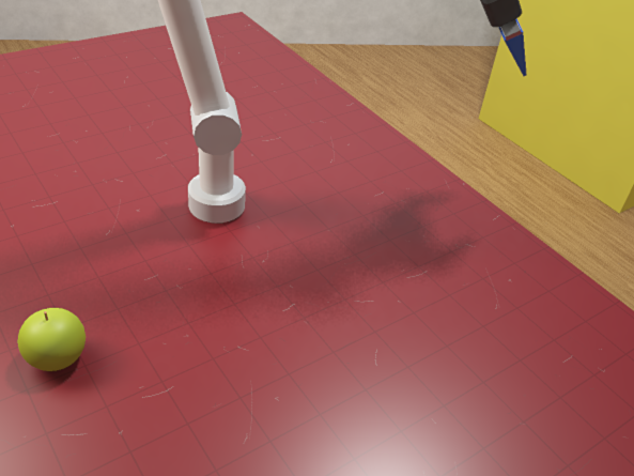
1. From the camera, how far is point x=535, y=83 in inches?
83.6
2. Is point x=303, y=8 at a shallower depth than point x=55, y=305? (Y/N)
N
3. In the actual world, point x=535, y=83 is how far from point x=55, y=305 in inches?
71.1
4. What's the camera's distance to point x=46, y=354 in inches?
24.0
